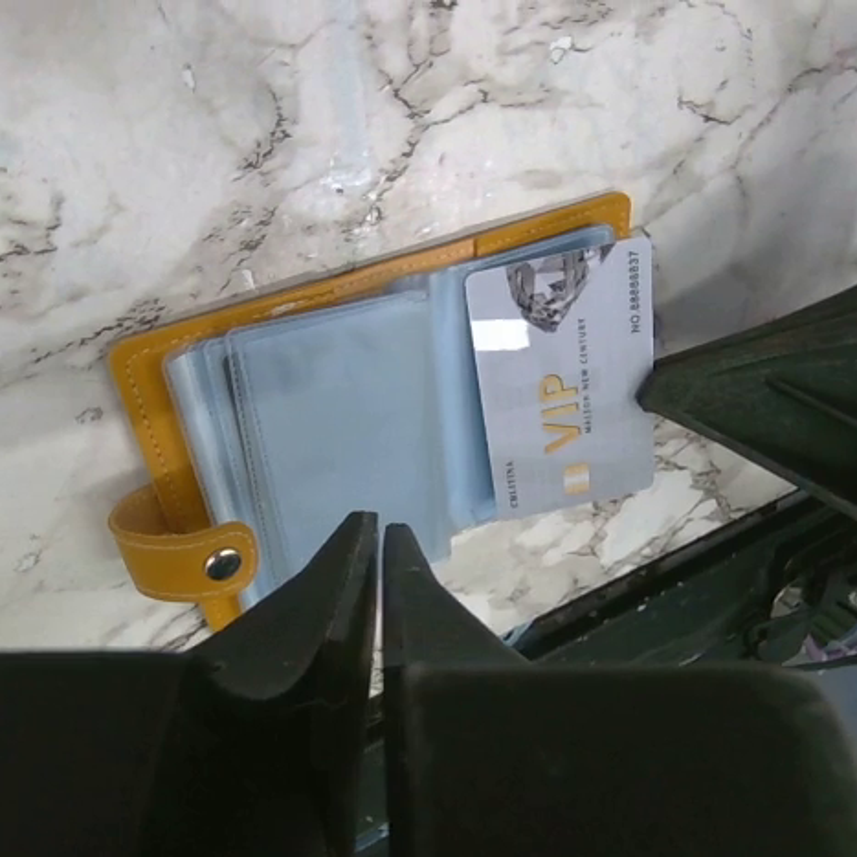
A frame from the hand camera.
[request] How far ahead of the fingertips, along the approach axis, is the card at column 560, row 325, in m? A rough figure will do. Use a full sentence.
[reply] In the gripper's forward direction, the gap from the tips to the card at column 560, row 325 measures 0.08 metres.
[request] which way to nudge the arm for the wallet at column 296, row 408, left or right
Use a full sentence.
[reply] To line up with the wallet at column 296, row 408, the gripper must shift left.
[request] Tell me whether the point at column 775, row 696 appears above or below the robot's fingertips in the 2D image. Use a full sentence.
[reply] The point at column 775, row 696 appears below the robot's fingertips in the 2D image.
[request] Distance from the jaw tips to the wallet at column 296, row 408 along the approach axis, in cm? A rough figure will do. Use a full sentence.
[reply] Depth-wise, along the approach, the wallet at column 296, row 408 lies in front of the fingers by 5 centimetres.
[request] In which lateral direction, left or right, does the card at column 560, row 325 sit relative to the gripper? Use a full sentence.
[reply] To line up with the card at column 560, row 325, the gripper must shift right.
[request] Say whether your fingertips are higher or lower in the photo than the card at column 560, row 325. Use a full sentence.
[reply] In the photo, the fingertips appear lower than the card at column 560, row 325.
